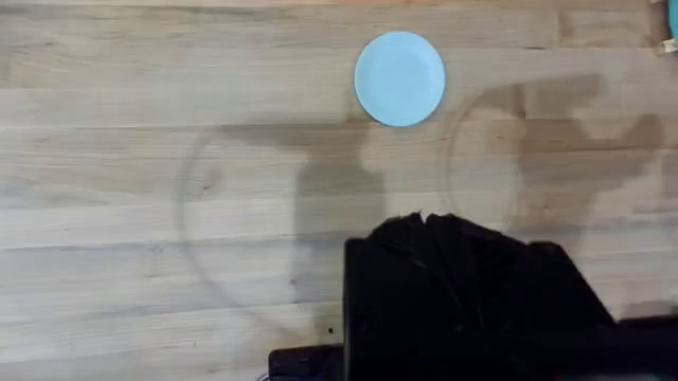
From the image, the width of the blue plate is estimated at 4.6 inches.
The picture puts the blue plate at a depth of 18.9 inches.
